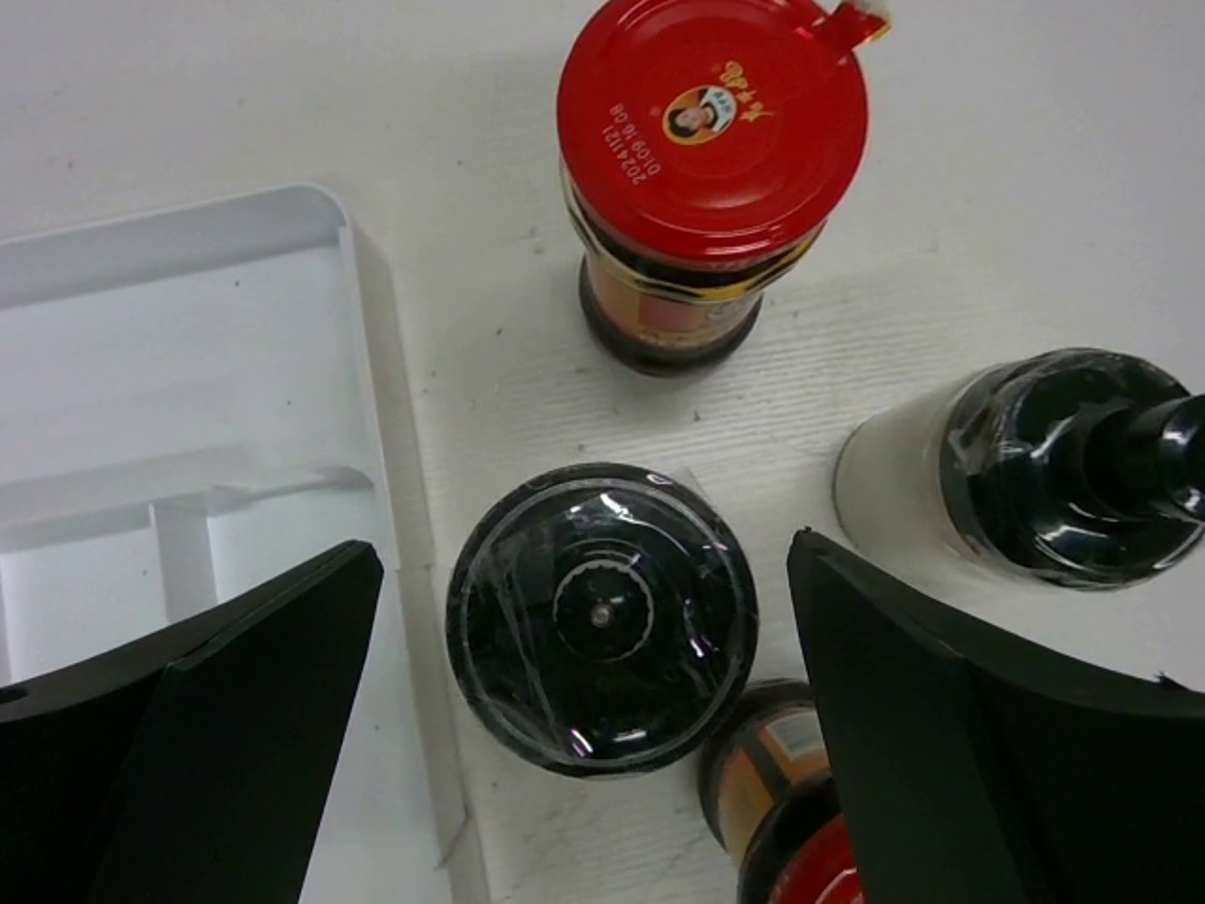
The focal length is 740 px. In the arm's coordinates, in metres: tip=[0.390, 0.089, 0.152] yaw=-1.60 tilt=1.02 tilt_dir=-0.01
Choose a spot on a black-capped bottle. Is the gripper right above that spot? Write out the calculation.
Black-capped bottle: pixel (603, 618)
Going straight down, the gripper lands at: (580, 554)
Error right in the image ≈ 0.004 m
Error up in the image ≈ -0.013 m
Image right, in the arm's axes = (cos(yaw), sin(yaw)) = (cos(-1.60), sin(-1.60)) = (-0.029, -1.000)
Image up, in the arm's axes = (-sin(yaw), cos(yaw)) = (1.000, -0.029)
Move = error right × image right + error up × image up = 0.004 × (-0.029, -1.000) + (-0.013) × (1.000, -0.029) = (-0.013, -0.004) m
Goal = tip + move = (0.390, 0.089) + (-0.013, -0.004) = (0.377, 0.085) m
Distance to move = √((-0.013)² + (-0.004)²) = 0.014 m
Lined up (within 0.02 m)? 0.014 < 0.02, so yes
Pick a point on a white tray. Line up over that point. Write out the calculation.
White tray: pixel (189, 358)
Going straight down, the gripper lands at: (580, 554)
Error right in the image ≈ -0.159 m
Error up in the image ≈ 0.078 m
Image right, in the arm's axes = (cos(yaw), sin(yaw)) = (cos(-1.60), sin(-1.60)) = (-0.029, -1.000)
Image up, in the arm's axes = (-sin(yaw), cos(yaw)) = (1.000, -0.029)
Move = error right × image right + error up × image up = -0.159 × (-0.029, -1.000) + 0.078 × (1.000, -0.029) = (0.083, 0.157) m
Goal = tip + move = (0.390, 0.089) + (0.083, 0.157) = (0.473, 0.246) m
Distance to move = √(0.083² + 0.157²) = 0.178 m
Already lined up (within 0.02 m)? 0.178 ≥ 0.02, so no
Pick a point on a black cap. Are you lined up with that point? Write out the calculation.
Black cap: pixel (1055, 473)
Going straight down, the gripper lands at: (580, 554)
Error right in the image ≈ 0.107 m
Error up in the image ≈ 0.017 m
Image right, in the arm's axes = (cos(yaw), sin(yaw)) = (cos(-1.60), sin(-1.60)) = (-0.029, -1.000)
Image up, in the arm's axes = (-sin(yaw), cos(yaw)) = (1.000, -0.029)
Move = error right × image right + error up × image up = 0.107 × (-0.029, -1.000) + 0.017 × (1.000, -0.029) = (0.014, -0.107) m
Goal = tip + move = (0.390, 0.089) + (0.014, -0.107) = (0.404, -0.018) m
Distance to move = √(0.014² + (-0.107)²) = 0.108 m
Lined up (within 0.02 m)? 0.108 ≥ 0.02, so no
